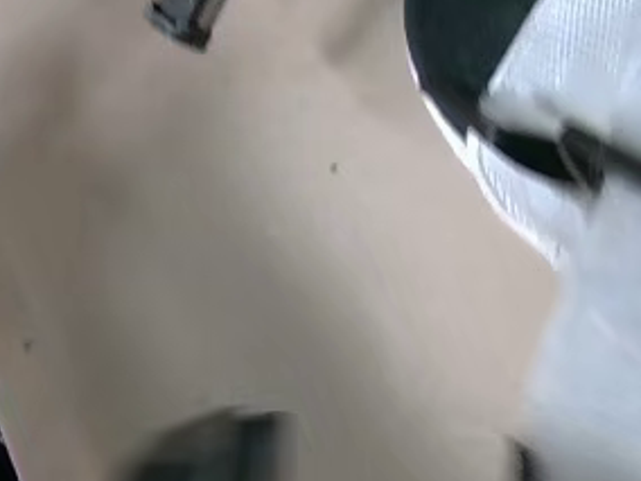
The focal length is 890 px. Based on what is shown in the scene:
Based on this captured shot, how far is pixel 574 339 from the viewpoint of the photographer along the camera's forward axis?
8.4 centimetres

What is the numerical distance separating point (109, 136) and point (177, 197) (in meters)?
0.042

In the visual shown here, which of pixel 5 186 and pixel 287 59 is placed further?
pixel 5 186

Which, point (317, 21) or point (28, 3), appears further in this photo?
point (28, 3)

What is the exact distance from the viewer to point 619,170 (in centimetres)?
8.2

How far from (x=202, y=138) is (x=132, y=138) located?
2.9 centimetres

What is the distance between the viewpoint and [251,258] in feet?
0.691

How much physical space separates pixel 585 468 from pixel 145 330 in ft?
0.515

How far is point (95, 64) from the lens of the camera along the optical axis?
28.2 centimetres

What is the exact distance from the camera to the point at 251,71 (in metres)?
0.235

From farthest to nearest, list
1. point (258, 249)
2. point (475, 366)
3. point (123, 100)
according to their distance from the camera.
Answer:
point (123, 100) → point (258, 249) → point (475, 366)

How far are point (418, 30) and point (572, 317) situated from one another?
0.079m

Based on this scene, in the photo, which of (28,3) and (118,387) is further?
(28,3)

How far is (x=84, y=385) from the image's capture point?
0.762 ft

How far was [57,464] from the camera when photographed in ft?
0.750

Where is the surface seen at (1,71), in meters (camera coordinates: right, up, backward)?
(-0.109, 0.057, -0.319)

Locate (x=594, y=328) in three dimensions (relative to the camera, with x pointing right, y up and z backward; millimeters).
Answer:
(26, -8, -83)

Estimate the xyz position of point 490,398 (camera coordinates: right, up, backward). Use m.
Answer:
(0.031, -0.029, -0.158)

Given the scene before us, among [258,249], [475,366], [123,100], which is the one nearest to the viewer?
[475,366]

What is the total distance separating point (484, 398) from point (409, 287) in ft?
0.100

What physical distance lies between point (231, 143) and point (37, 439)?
94 mm

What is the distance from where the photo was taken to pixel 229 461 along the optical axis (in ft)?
0.265

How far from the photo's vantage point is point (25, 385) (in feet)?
0.818
